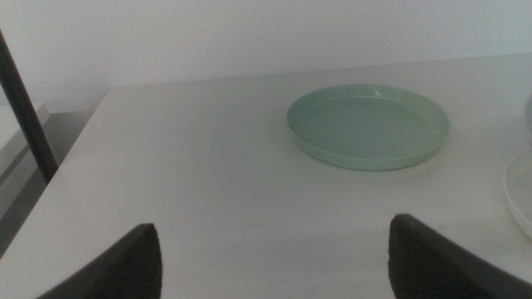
On which side, left or right, of the fingers is the green bowl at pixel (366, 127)?
Answer:
Right
Fingertips: closer than 0.2 m to the dark pole? (yes/no)
Answer:
No
Would the gripper still be short of the green bowl after advancing 0.24 m in the direction it points? (yes/no)
Answer:
Yes
